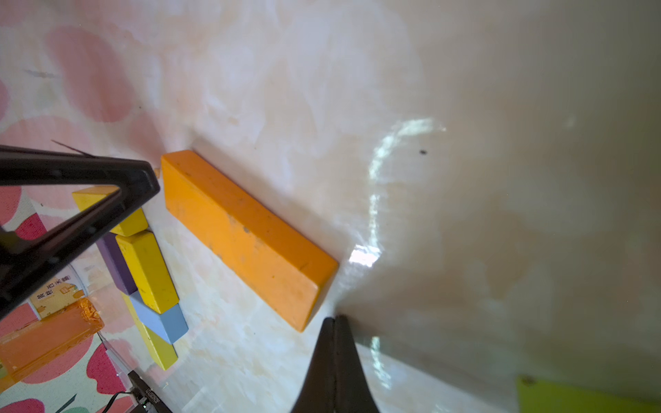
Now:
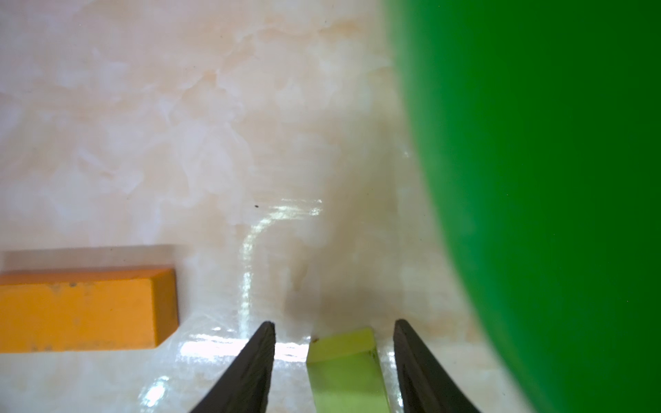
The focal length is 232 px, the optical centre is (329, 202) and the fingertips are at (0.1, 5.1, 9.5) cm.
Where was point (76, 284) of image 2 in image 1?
[248, 232]
